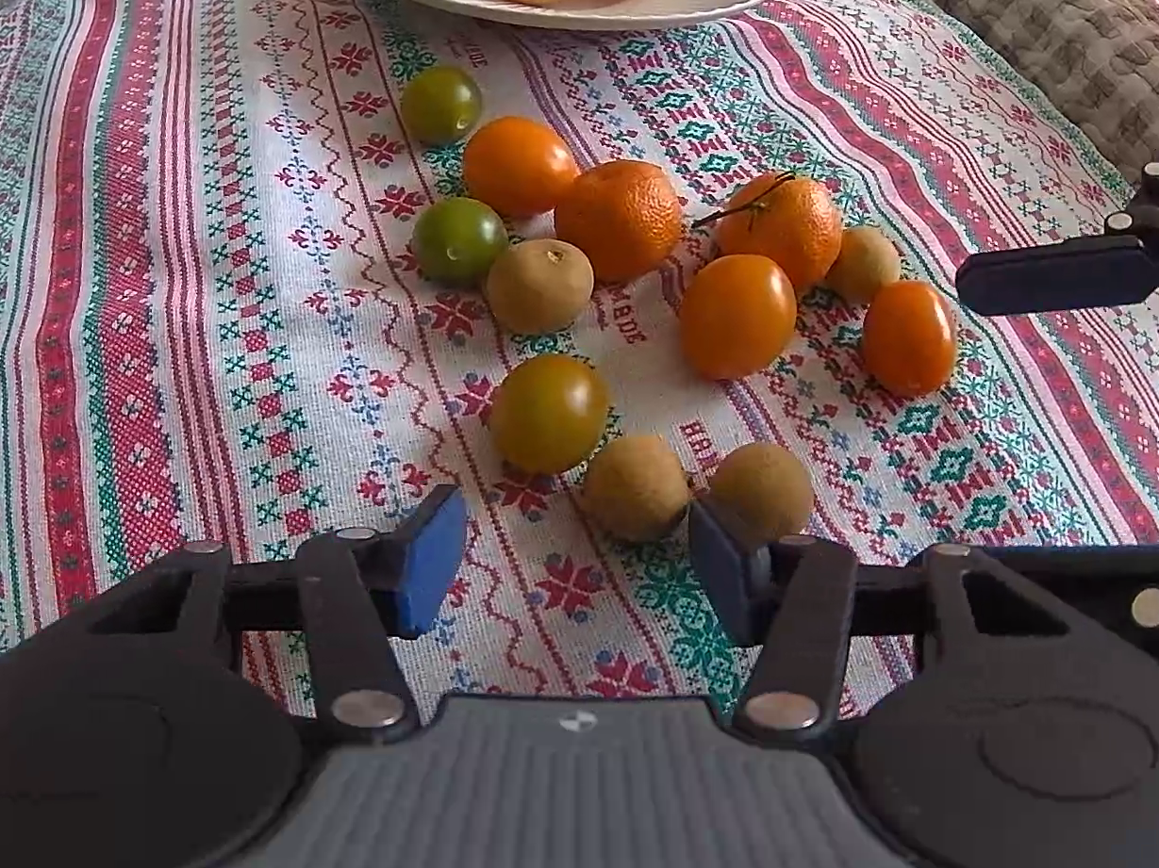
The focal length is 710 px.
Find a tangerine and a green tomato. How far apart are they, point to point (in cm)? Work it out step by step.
Tangerine: pixel (621, 210), depth ≈ 19.4 cm
Green tomato: pixel (458, 237), depth ≈ 19.4 cm
Difference in the image plane ≈ 4.6 cm
Depth difference = 19.4 - 19.4 = 0.0 cm
Straight-line distance = √(difference in the image plane² + depth difference²) = √(4.6² + 0.0²) = 4.6 cm
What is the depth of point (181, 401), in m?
0.171
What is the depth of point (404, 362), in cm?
19.1
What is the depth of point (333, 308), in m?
0.191
